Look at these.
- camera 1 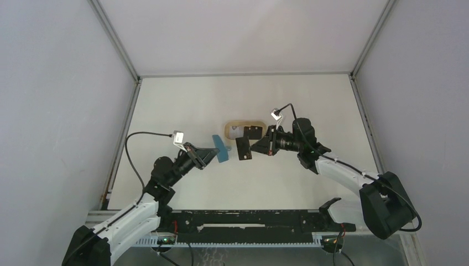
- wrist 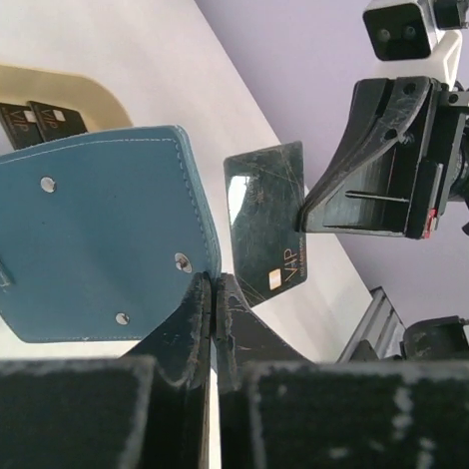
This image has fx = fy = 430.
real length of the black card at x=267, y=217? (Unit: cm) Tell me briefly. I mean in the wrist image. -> 8.3cm, roughly.
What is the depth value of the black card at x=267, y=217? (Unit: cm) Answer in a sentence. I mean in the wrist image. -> I'd estimate 23.1cm.
